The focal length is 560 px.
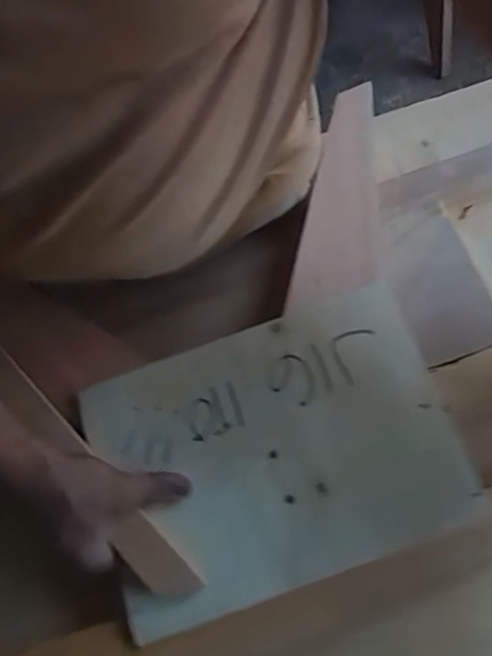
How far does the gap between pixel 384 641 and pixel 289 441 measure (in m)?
0.155

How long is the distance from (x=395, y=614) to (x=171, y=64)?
1.247 ft

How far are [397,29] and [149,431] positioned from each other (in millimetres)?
1668

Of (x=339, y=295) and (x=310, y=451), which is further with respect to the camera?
(x=339, y=295)

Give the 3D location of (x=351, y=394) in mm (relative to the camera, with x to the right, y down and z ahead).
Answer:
(87, 55, 461)

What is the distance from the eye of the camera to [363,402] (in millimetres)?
457

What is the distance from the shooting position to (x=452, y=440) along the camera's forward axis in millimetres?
438

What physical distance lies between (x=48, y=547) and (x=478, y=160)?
536mm

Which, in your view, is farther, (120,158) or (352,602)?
(352,602)

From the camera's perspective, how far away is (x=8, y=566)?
0.432 meters

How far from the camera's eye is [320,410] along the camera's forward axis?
0.457 m

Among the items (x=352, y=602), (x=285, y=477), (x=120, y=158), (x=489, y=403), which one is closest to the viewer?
(x=120, y=158)

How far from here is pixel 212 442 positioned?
0.456 meters

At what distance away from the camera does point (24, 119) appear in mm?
229

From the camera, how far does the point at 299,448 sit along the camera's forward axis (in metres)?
0.448

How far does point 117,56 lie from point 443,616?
0.411m

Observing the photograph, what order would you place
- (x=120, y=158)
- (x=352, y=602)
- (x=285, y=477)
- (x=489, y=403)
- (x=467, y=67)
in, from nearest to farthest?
(x=120, y=158), (x=352, y=602), (x=285, y=477), (x=489, y=403), (x=467, y=67)

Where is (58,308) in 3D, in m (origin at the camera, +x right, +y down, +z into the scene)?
(-0.174, -0.018, 0.523)

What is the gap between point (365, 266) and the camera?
504mm

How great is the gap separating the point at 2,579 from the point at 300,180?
0.408 meters

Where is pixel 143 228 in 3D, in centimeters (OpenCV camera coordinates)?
(-5.9, -5.7, 32.2)

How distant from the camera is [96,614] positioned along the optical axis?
0.418m
